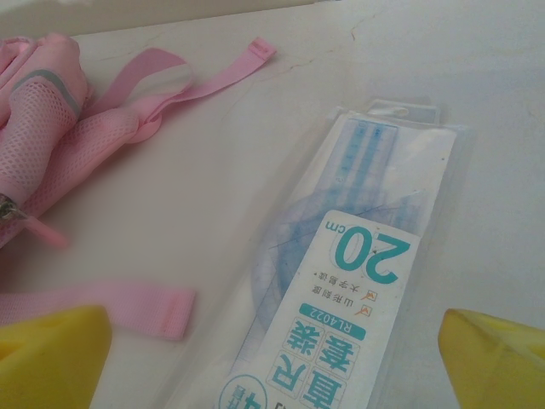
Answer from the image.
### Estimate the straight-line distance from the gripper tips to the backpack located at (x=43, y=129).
Around 19.8 cm

